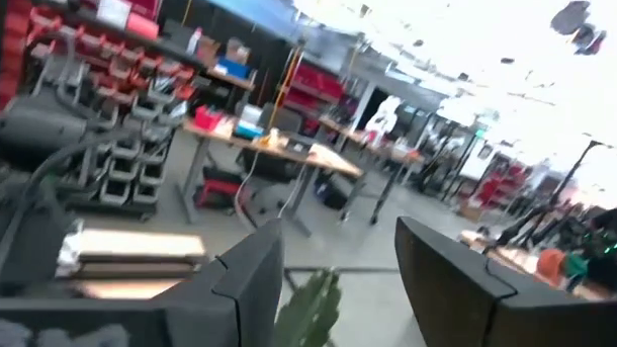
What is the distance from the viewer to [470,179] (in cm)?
583.7

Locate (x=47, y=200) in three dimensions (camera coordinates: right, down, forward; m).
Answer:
(-0.216, 0.023, 0.267)

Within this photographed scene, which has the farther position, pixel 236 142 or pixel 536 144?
pixel 536 144

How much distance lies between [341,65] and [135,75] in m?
4.363

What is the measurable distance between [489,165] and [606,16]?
8.644ft

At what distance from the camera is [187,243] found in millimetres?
923

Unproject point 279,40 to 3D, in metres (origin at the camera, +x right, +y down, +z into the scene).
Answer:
(-0.460, -2.116, 5.216)

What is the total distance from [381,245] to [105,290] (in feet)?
11.065

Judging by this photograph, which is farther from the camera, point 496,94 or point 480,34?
point 496,94

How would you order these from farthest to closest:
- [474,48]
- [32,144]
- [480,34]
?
[474,48] > [480,34] > [32,144]

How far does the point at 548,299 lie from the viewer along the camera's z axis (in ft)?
0.183

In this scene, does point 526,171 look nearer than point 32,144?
No

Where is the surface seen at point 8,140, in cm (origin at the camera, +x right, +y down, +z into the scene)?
(-26.2, -2.9, 28.2)

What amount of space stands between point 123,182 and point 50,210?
2.193 meters

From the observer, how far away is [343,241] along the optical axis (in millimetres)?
3421

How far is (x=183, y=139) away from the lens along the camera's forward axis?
423.7 centimetres

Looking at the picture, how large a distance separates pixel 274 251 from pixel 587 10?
5.044 meters

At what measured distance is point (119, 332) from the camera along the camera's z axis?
0.115 feet

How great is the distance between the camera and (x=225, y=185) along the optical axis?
2.870 m

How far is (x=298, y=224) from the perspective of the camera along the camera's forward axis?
3329 millimetres

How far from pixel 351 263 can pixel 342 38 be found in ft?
13.496

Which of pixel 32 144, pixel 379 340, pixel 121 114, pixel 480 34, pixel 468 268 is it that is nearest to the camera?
pixel 468 268

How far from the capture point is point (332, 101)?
18.847ft
